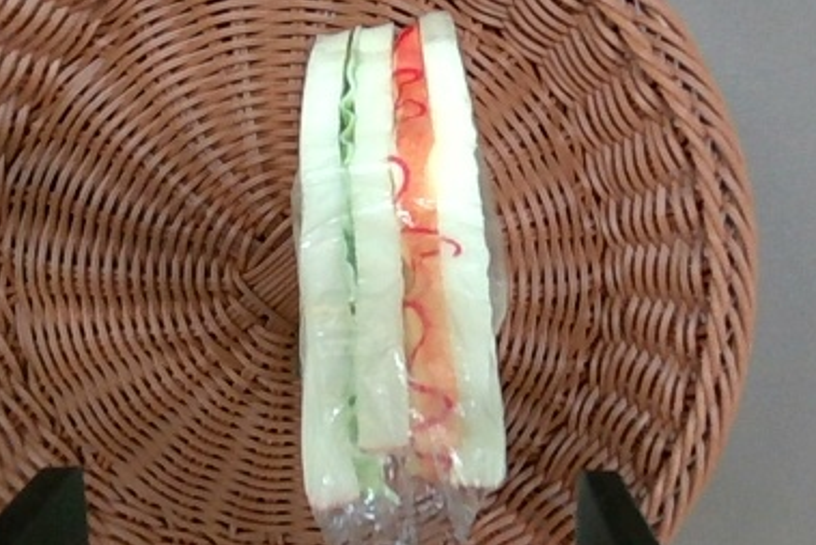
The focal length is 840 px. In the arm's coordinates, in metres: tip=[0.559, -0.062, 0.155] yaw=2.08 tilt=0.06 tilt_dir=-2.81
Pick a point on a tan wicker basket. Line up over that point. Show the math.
Tan wicker basket: pixel (57, 253)
Spot straight below the gripper: (344, 438)
Gap right in the picture ~ -0.109 m
Gap up in the picture ~ 0.025 m
Picture right, in the arm's axes = (cos(yaw), sin(yaw)) = (cos(2.08), sin(2.08)) = (-0.487, 0.873)
Picture up, in the arm's axes = (-sin(yaw), cos(yaw)) = (-0.873, -0.487)
Move = gap right * picture right + gap up * picture up = -0.109 * (-0.487, 0.873) + 0.025 * (-0.873, -0.487) = (0.031, -0.107) m
Target = tip + move = (0.559, -0.062) + (0.031, -0.107) = (0.590, -0.169) m
Distance to move = sqrt(0.031**2 + (-0.107)**2) = 0.111 m
Already lined up (within 0.02 m)? 0.111 >= 0.02, so no
